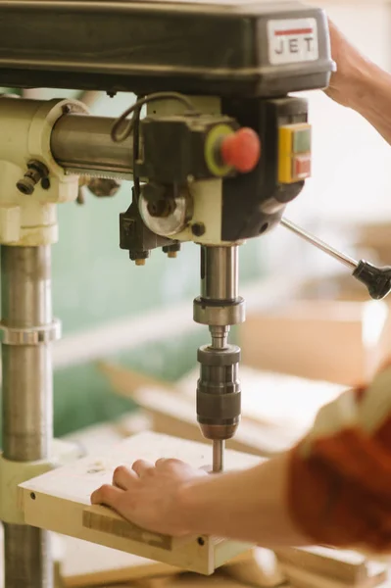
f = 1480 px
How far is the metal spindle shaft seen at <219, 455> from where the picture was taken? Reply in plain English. The estimated depth of the metal spindle shaft seen at <219, 455> from the camera is 1.74 metres.
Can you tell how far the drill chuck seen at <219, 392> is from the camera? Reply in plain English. The camera sees the drill chuck seen at <219, 392> at a depth of 1.68 metres.
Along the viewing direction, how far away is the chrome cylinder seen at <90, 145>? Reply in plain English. In camera coordinates, the chrome cylinder seen at <90, 145> has a depth of 1.70 metres.
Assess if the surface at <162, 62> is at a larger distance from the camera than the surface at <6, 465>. nope
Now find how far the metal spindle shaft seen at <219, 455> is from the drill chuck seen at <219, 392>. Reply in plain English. The direct distance between the drill chuck seen at <219, 392> and the metal spindle shaft seen at <219, 455> works out to 0.10 metres.
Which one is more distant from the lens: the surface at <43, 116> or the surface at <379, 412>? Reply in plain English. Between the surface at <43, 116> and the surface at <379, 412>, the more distant from the lens is the surface at <43, 116>.
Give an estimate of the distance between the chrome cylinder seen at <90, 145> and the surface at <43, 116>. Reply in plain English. Measured point to point, the chrome cylinder seen at <90, 145> and the surface at <43, 116> are 0.08 metres apart.
